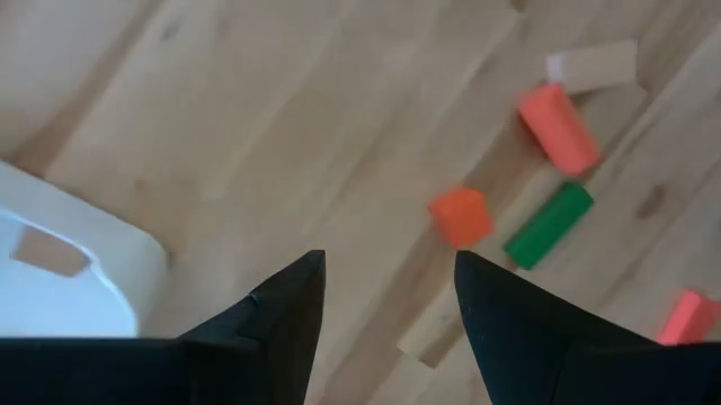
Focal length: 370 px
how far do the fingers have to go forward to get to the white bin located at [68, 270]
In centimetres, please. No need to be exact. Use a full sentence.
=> The along-axis distance from the fingertips to the white bin works out to 9 cm.
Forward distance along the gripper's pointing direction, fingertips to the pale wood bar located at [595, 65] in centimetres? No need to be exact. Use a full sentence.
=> The approach depth from the fingertips to the pale wood bar located at [595, 65] is about 18 cm.
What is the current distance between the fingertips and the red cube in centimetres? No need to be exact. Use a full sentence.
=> From the fingertips, the distance to the red cube comes to 15 cm.
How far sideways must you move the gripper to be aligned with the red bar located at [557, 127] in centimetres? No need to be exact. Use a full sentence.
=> The lateral move that lines the hand up with the red bar located at [557, 127] is 12 cm to the right.
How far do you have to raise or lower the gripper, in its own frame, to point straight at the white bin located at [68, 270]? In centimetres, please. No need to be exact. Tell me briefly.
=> Move 5 cm down.
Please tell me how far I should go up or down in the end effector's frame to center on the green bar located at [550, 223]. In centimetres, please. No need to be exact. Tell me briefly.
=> Move the gripper 5 cm down.
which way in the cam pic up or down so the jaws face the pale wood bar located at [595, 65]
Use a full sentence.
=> For the fingers to point right at the pale wood bar located at [595, 65], the wrist-cam view says move up.
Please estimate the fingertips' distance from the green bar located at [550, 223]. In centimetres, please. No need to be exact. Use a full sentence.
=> The distance from the fingertips to the green bar located at [550, 223] is 21 cm.
